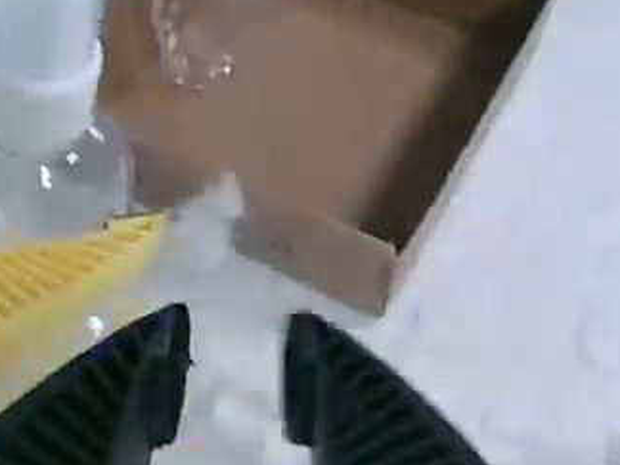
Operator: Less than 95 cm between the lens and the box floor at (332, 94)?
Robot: Yep.
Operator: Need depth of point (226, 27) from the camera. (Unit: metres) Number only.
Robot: 0.440
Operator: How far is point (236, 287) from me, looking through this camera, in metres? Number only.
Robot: 0.361
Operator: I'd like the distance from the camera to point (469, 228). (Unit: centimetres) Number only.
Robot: 36.9
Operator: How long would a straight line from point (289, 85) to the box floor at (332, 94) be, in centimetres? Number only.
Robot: 2.1
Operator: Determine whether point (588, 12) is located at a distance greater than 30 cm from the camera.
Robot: Yep.
